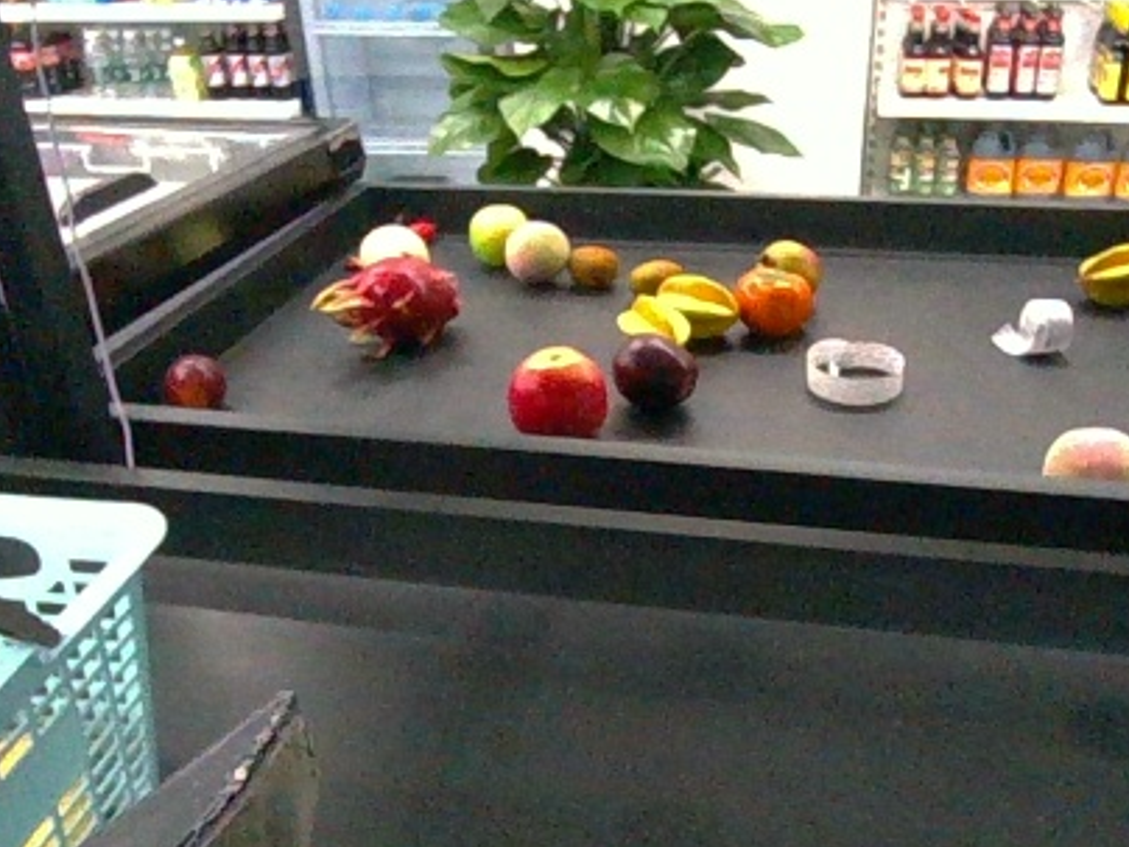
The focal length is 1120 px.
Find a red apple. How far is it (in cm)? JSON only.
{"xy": [554, 387], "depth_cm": 100.9}
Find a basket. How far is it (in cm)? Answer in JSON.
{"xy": [26, 744], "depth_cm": 52.5}
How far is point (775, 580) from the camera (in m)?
0.801
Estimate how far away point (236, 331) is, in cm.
124.1
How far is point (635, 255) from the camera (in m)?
1.462
